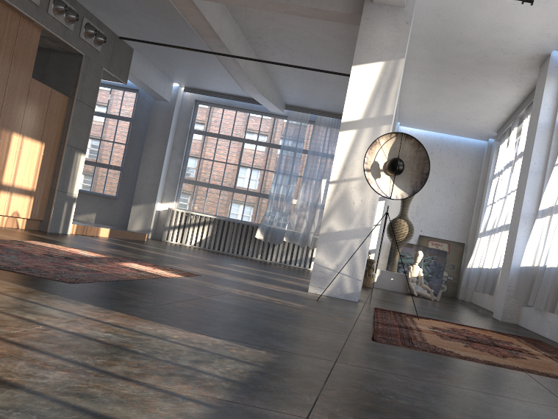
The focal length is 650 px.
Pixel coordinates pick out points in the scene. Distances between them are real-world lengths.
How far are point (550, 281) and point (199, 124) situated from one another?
38.9 feet

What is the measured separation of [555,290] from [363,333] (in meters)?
3.19

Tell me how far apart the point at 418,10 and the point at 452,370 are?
667cm

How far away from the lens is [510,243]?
31.3ft

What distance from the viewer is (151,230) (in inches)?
667

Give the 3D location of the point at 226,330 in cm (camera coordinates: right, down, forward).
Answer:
(-26, 62, 334)

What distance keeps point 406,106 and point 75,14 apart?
7.32 metres

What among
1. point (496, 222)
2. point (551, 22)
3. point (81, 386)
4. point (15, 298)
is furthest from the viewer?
point (496, 222)

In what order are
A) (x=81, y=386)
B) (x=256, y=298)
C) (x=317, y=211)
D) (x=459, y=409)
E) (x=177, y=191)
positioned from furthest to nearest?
1. (x=177, y=191)
2. (x=317, y=211)
3. (x=256, y=298)
4. (x=459, y=409)
5. (x=81, y=386)

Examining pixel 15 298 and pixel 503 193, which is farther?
pixel 503 193

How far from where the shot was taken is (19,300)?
3093mm

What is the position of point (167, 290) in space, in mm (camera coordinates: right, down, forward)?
(-800, 588, 4785)

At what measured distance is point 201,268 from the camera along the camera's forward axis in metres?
8.26

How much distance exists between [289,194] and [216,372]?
14.2 metres

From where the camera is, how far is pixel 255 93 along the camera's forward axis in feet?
45.8

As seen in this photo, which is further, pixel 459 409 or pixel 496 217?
pixel 496 217

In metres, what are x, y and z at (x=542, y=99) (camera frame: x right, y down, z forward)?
(3.84, -1.61, 9.29)

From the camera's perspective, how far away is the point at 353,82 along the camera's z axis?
7645 millimetres

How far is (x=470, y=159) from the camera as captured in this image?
16.1 metres

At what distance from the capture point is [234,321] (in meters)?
3.74

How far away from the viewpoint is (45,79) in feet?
33.7

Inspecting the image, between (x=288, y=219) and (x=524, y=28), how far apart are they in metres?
8.43

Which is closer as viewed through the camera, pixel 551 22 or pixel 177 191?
pixel 551 22
